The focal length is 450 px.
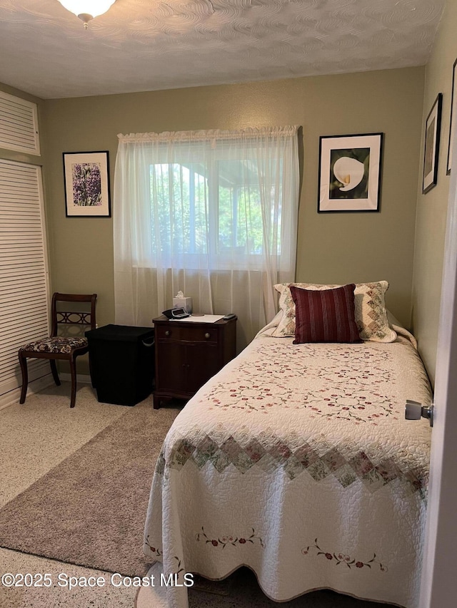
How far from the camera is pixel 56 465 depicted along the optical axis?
2.70 metres

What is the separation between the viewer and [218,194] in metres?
3.64

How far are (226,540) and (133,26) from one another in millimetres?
2636

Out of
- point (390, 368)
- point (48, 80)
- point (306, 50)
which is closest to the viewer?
point (390, 368)

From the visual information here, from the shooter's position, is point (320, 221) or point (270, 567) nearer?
point (270, 567)

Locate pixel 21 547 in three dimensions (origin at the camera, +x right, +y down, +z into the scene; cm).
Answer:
(-91, 107, 197)

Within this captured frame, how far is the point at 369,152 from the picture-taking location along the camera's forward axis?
3307 mm

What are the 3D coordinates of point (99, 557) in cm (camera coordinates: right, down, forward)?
(-55, 108, 190)

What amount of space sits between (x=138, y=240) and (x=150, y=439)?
170 cm

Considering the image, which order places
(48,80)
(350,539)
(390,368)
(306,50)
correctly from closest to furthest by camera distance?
(350,539)
(390,368)
(306,50)
(48,80)

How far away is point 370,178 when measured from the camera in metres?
3.33

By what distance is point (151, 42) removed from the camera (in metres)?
2.73

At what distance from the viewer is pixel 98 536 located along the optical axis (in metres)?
2.04

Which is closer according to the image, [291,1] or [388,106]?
[291,1]

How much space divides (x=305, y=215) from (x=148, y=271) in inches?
55.7

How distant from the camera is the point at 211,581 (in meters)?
1.78

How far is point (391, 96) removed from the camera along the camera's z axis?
3215 millimetres

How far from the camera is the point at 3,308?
364cm

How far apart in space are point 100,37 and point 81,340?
2.26m

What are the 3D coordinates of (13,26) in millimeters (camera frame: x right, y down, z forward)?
(-1209, -1565, 2525)

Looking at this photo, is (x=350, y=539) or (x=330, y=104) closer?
(x=350, y=539)

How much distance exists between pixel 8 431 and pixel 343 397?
2503 millimetres

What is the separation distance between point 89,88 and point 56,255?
1505 mm
